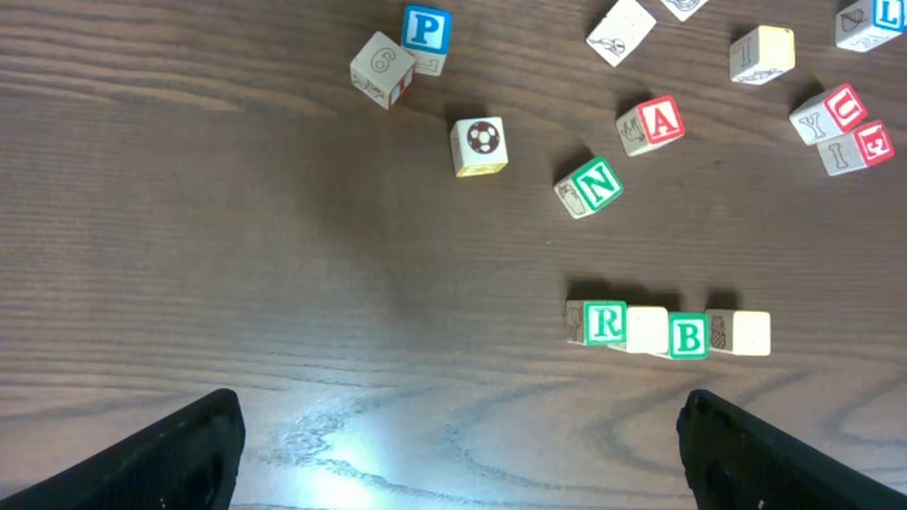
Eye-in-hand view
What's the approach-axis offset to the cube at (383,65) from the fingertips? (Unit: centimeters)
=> The cube at (383,65): 24.1 cm.
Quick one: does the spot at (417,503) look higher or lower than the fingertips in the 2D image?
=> The spot at (417,503) is lower in the 2D image.
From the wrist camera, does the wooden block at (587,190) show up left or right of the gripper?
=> Right.
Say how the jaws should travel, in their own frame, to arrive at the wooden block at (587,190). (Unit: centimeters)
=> It's 8.7 cm to the right, 2.3 cm down and 22.2 cm forward.
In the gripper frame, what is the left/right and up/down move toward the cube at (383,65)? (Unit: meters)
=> The alignment correction needed for the cube at (383,65) in gripper coordinates is 0.046 m to the left and 0.052 m up.
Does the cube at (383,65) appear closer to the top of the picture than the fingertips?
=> Yep.
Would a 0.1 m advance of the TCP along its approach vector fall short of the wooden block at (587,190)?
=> yep
